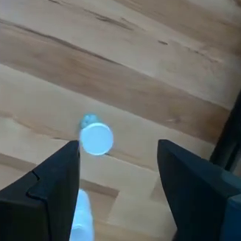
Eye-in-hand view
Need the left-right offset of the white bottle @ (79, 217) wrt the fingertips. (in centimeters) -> left: 2.9
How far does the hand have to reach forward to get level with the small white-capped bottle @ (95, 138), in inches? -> 3.1
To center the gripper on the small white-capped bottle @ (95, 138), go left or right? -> left
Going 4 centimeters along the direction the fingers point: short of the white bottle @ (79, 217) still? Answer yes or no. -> Yes.
